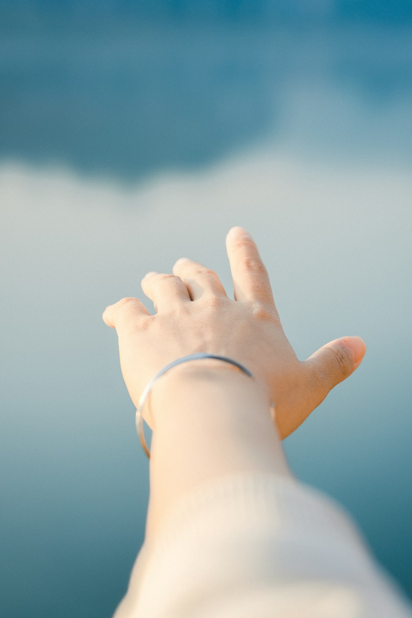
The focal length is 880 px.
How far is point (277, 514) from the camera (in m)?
0.312
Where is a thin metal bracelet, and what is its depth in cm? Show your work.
Pixel: (163, 371)
Edge pixels: (136, 418), (227, 356)
Size in the image = √((227 - 136)² + (418 - 356)²) = 110 px
True size ≈ 5.3 cm
Depth = focal length × true size / size in the image = 880 × 5.3 / 110 = 42.4 cm
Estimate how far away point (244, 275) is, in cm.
53.4
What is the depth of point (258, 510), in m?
0.314
